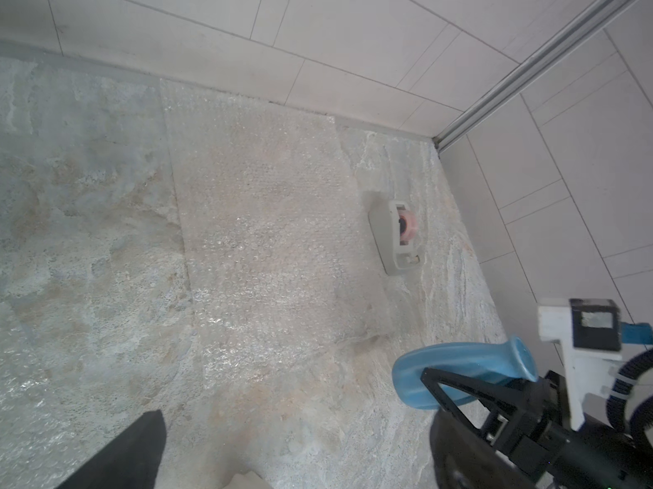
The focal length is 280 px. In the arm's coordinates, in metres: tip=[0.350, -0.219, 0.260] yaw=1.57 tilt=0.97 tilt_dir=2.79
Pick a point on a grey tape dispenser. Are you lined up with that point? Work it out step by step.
Grey tape dispenser: pixel (395, 233)
Where the gripper would land if it went straight down: (197, 397)
Gap right in the picture ≈ 0.273 m
Gap up in the picture ≈ 0.224 m
Picture right, in the arm's axes = (cos(yaw), sin(yaw)) = (cos(1.57), sin(1.57)) = (0.001, 1.000)
Picture up, in the arm's axes = (-sin(yaw), cos(yaw)) = (-1.000, 0.001)
Move = gap right · picture right + gap up · picture up = 0.273 · (0.001, 1.000) + 0.224 · (-1.000, 0.001) = (-0.224, 0.273) m
Target = tip + move = (0.350, -0.219) + (-0.224, 0.273) = (0.126, 0.054) m
Distance to move = √((-0.224)² + 0.273²) = 0.353 m
Lined up (within 0.02 m)? 0.353 ≥ 0.02, so no
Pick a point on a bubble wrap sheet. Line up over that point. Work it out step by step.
Bubble wrap sheet: pixel (268, 217)
Where the gripper would land if it went straight down: (197, 397)
Gap right in the picture ≈ 0.066 m
Gap up in the picture ≈ 0.218 m
Picture right, in the arm's axes = (cos(yaw), sin(yaw)) = (cos(1.57), sin(1.57)) = (0.001, 1.000)
Picture up, in the arm's axes = (-sin(yaw), cos(yaw)) = (-1.000, 0.001)
Move = gap right · picture right + gap up · picture up = 0.066 · (0.001, 1.000) + 0.218 · (-1.000, 0.001) = (-0.218, 0.066) m
Target = tip + move = (0.350, -0.219) + (-0.218, 0.066) = (0.132, -0.153) m
Distance to move = √((-0.218)² + 0.066²) = 0.228 m
Already lined up (within 0.02 m)? 0.228 ≥ 0.02, so no
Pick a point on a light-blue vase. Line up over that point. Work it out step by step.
Light-blue vase: pixel (464, 366)
Where the gripper would land if it went straight down: (197, 397)
Gap right in the picture ≈ 0.228 m
Gap up in the picture ≈ 0.024 m
Picture right, in the arm's axes = (cos(yaw), sin(yaw)) = (cos(1.57), sin(1.57)) = (0.001, 1.000)
Picture up, in the arm's axes = (-sin(yaw), cos(yaw)) = (-1.000, 0.001)
Move = gap right · picture right + gap up · picture up = 0.228 · (0.001, 1.000) + 0.024 · (-1.000, 0.001) = (-0.024, 0.228) m
Target = tip + move = (0.350, -0.219) + (-0.024, 0.228) = (0.326, 0.009) m
Distance to move = √((-0.024)² + 0.228²) = 0.229 m
Already lined up (within 0.02 m)? 0.229 ≥ 0.02, so no
